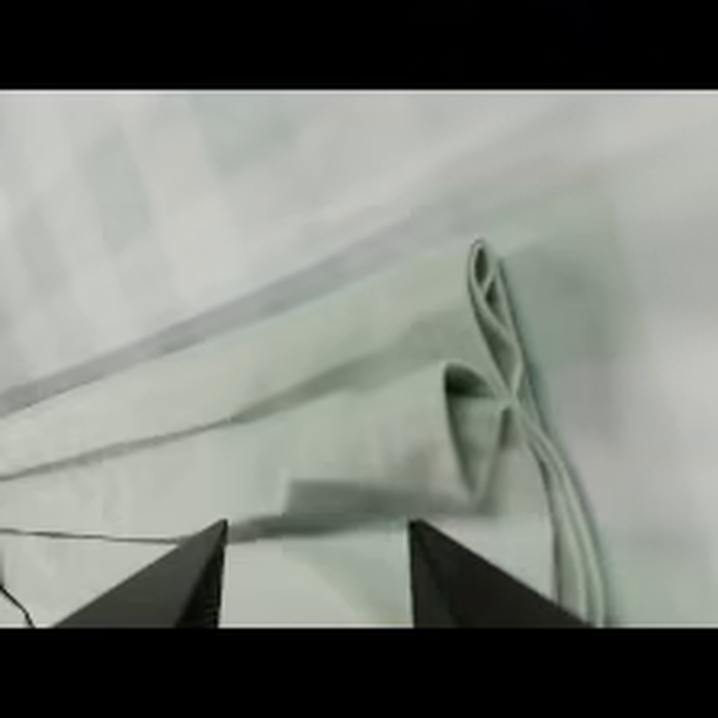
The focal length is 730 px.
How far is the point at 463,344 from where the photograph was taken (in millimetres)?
189

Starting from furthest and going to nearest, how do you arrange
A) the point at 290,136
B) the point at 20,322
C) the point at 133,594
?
the point at 20,322
the point at 290,136
the point at 133,594

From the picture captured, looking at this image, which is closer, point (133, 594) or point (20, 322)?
point (133, 594)

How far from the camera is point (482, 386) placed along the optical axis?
0.624ft

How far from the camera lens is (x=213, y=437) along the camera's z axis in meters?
0.285

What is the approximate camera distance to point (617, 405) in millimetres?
170

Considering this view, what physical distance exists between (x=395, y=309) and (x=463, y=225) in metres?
0.030

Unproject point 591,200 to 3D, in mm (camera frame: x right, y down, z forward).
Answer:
(60, -42, 157)

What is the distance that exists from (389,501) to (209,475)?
94mm

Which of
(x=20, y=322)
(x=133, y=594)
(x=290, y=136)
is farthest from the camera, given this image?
(x=20, y=322)

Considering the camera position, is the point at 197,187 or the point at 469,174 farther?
the point at 197,187

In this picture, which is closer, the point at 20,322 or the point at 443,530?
the point at 443,530

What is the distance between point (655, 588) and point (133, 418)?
22.2 centimetres

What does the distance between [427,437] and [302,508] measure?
0.069m

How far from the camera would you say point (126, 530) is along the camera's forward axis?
367mm

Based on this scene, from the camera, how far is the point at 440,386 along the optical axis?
0.643 feet

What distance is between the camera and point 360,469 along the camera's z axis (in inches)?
8.92

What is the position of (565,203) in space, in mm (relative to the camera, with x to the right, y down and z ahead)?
(56, -43, 161)

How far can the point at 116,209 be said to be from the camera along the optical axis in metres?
0.285

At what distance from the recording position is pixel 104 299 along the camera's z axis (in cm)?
31.6

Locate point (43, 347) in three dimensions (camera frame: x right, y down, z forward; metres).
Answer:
(-0.137, -0.026, 0.376)

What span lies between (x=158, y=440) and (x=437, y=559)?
177 mm

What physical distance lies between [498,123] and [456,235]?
0.094 ft
